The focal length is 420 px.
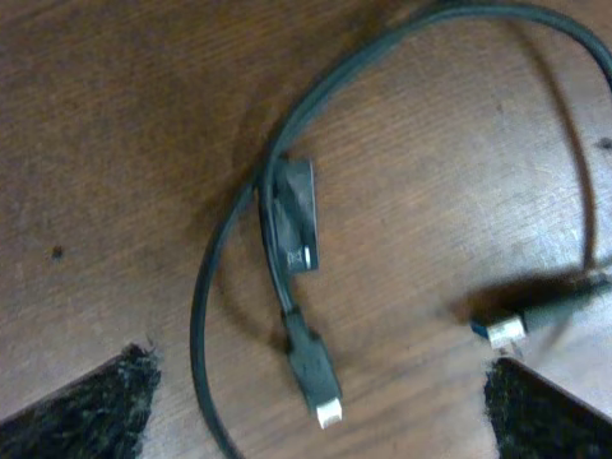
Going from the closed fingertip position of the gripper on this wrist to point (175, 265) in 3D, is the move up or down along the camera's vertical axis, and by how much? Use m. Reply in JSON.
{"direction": "up", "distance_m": 0.023}

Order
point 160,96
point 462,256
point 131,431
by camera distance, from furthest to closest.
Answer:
point 462,256
point 160,96
point 131,431

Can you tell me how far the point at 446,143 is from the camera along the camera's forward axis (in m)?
0.13

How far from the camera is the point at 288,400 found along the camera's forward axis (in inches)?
5.42

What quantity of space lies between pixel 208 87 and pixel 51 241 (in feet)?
0.20

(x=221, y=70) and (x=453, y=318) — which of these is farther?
(x=453, y=318)

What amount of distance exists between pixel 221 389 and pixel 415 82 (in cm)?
11.2

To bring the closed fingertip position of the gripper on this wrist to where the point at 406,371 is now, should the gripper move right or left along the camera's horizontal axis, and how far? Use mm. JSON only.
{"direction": "right", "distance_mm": 30}

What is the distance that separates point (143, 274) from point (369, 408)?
87mm

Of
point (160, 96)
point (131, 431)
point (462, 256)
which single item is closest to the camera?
point (131, 431)

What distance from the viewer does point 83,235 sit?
118 mm

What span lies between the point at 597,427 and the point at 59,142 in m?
0.13

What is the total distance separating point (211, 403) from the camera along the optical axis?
13.4 centimetres

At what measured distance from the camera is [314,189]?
0.405 ft

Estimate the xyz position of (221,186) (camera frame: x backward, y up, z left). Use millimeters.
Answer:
(-120, 12, 24)

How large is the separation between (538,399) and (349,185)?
7.4cm

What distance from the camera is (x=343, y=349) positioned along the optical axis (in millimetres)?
136

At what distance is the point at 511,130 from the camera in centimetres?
12.7

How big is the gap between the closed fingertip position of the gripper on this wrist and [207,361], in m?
0.05

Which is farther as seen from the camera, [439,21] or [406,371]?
[406,371]

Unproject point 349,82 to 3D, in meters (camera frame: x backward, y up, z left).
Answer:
(-0.118, 0.042, -0.013)

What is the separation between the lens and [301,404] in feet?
0.46

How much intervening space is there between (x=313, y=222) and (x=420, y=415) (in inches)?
3.24

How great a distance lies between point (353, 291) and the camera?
13.2cm

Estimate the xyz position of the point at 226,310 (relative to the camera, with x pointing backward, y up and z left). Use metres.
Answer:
(-0.128, -0.025, 0.024)

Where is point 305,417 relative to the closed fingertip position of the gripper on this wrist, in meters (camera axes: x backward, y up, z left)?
(-0.045, -0.030, 0.004)
